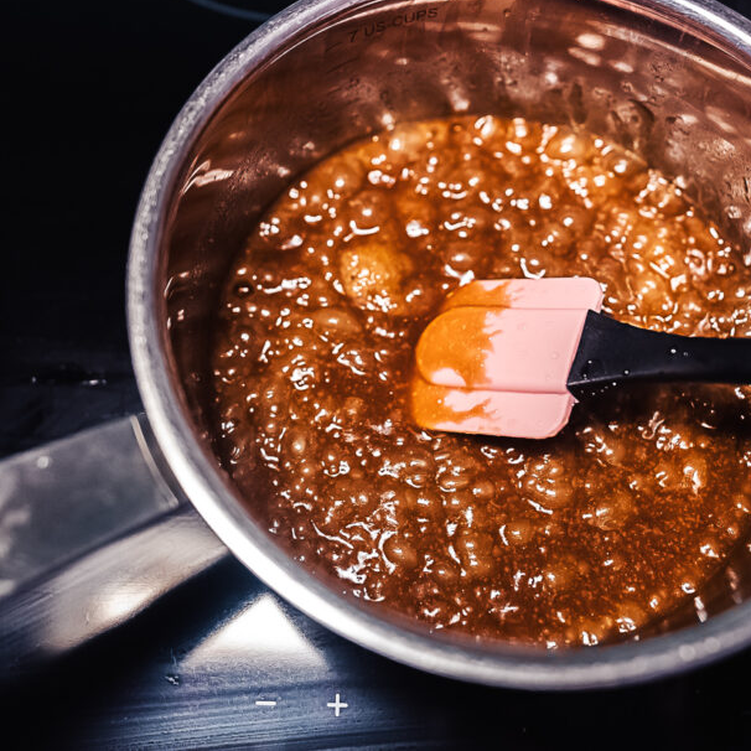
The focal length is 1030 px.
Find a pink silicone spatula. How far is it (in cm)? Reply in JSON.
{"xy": [586, 358], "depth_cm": 25.0}
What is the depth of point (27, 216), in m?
0.30
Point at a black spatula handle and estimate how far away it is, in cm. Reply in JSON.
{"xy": [715, 363], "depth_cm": 23.2}
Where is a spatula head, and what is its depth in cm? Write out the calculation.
Location: (502, 357)
Edges: (415, 423), (596, 283)
Size in the image = sqrt((596 - 415)^2 + (423 - 283)^2) = 229 px
Real size: about 5.7 cm
Distance = focal length * real size / size in the image = 1030 * 5.7 / 229 = 25.6 cm
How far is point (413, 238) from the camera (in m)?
0.29
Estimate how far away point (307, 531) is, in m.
0.26
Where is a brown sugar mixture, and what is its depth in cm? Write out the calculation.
Location: (477, 492)
Edges: (253, 233), (735, 543)
Size in the image = sqrt((735 - 253)^2 + (543 - 233)^2) = 573 px
Real size: about 14.9 cm
Distance = focal length * real size / size in the image = 1030 * 14.9 / 573 = 26.8 cm
